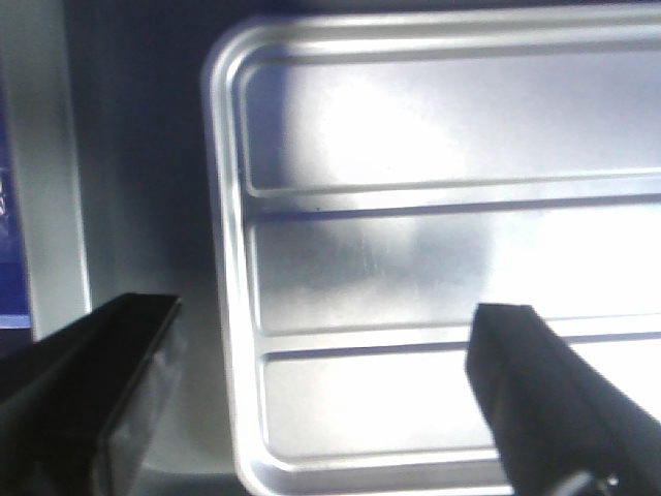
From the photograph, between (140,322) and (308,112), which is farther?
(308,112)

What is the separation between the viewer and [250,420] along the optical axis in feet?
0.527

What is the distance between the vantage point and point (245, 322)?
0.154 m

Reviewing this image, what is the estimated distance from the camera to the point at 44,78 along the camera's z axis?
5.58 inches

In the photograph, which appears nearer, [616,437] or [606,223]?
[616,437]

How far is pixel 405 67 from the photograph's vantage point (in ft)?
0.474

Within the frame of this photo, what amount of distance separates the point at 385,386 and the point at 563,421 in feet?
0.285

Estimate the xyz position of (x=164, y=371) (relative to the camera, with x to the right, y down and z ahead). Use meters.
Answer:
(-0.030, 0.028, 0.098)

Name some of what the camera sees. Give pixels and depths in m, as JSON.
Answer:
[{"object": "silver tray", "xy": [444, 269], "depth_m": 0.157}]

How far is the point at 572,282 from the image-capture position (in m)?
0.158

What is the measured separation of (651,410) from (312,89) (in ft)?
0.469

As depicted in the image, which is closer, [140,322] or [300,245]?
[140,322]

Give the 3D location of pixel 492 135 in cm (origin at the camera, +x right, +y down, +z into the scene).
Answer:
(5.1, -2.6, 14.9)

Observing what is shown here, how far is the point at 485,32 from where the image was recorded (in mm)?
143

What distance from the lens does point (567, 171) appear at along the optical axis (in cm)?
15.2

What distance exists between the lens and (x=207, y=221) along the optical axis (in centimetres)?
15.8

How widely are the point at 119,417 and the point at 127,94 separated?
0.102 meters

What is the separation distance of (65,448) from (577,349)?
0.493ft
